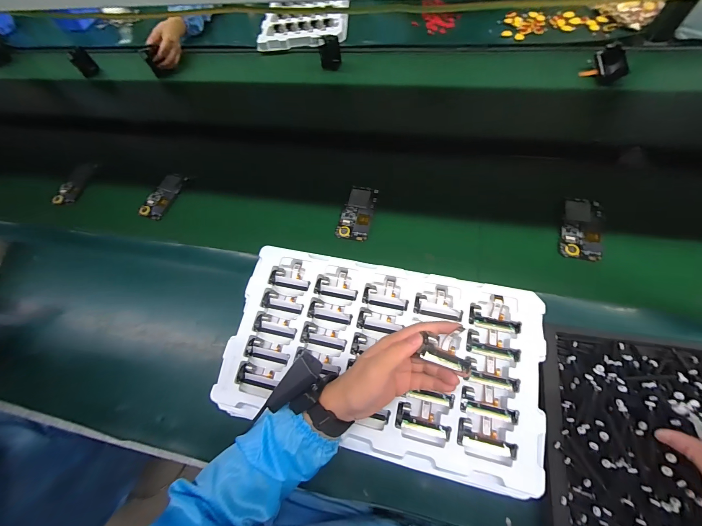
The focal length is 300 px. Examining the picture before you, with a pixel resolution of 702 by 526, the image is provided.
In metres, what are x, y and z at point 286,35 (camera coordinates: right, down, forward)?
(-0.180, -0.641, 0.834)

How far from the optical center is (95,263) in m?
0.803

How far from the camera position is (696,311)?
1.453 ft

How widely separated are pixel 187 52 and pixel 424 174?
31.64 inches

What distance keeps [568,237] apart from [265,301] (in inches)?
21.09

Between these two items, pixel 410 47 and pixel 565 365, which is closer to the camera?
pixel 565 365

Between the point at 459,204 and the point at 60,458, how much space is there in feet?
3.369

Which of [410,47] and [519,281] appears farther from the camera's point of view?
[410,47]

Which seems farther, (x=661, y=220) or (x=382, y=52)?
(x=382, y=52)

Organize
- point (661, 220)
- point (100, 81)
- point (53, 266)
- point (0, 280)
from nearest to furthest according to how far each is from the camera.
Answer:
1. point (661, 220)
2. point (0, 280)
3. point (53, 266)
4. point (100, 81)

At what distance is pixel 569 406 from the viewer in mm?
398

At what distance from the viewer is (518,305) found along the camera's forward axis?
0.412 metres

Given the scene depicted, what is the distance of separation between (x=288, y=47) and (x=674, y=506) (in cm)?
114.1

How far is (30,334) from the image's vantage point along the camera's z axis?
2.276 feet

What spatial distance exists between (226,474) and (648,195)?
30.00 inches

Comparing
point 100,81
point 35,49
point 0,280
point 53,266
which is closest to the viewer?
point 0,280

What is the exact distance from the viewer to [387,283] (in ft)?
1.493

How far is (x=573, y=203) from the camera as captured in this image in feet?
1.801

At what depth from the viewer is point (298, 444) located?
331 mm

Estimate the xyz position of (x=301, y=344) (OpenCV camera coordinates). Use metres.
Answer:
(-0.073, 0.120, 0.432)

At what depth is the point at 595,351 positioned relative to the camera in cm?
42.6

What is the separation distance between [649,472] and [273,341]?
1.586 feet

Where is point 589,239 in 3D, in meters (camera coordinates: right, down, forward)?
(0.418, -0.040, 0.517)
